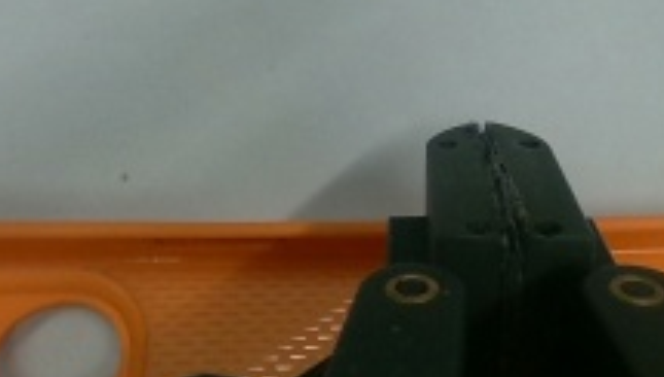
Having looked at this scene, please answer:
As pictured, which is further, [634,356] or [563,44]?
[563,44]

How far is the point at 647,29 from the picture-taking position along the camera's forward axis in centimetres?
13.2

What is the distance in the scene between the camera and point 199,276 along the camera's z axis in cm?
11.2

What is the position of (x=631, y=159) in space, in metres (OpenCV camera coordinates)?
(0.058, -0.006, 0.123)

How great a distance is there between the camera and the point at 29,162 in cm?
11.7

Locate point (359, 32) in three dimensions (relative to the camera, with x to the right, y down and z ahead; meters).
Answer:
(0.006, -0.030, 0.128)

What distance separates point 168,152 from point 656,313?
8.3 centimetres

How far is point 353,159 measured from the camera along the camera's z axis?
0.12 meters

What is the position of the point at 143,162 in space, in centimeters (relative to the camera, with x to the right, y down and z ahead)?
(-3.1, -0.5, 11.8)

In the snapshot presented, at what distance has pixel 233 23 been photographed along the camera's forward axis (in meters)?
0.13

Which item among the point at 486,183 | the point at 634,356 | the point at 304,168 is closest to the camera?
the point at 634,356

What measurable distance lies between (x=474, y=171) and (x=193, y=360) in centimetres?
5.1

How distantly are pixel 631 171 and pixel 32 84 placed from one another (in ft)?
0.36

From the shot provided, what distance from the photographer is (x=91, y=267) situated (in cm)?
11.1

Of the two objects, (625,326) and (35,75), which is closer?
(625,326)

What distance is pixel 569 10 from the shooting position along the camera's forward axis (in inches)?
5.21

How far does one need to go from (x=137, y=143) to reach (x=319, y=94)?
32 mm

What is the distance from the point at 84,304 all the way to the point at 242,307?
0.02 meters

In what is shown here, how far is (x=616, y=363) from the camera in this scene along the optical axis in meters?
0.06

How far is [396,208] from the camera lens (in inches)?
4.61

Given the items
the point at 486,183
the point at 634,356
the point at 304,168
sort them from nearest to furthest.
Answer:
1. the point at 634,356
2. the point at 486,183
3. the point at 304,168

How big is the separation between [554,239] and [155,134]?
0.07 m

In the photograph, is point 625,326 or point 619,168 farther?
point 619,168
